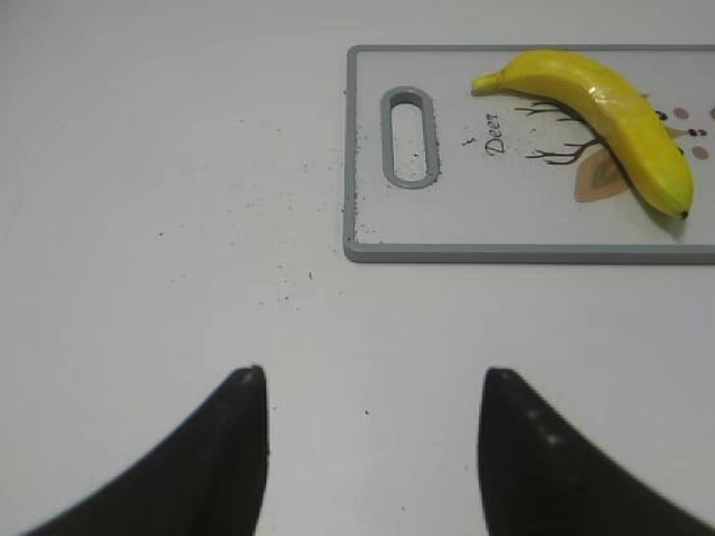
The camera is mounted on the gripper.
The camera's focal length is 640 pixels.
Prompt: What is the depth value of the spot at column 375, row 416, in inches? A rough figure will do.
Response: 14 in

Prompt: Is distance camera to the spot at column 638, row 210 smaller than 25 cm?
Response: No

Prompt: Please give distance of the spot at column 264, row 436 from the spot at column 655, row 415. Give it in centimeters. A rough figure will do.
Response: 29 cm

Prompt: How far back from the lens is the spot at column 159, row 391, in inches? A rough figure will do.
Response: 14 in

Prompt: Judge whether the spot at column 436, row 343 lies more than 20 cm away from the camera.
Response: Yes

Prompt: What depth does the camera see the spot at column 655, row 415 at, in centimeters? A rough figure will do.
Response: 35 cm

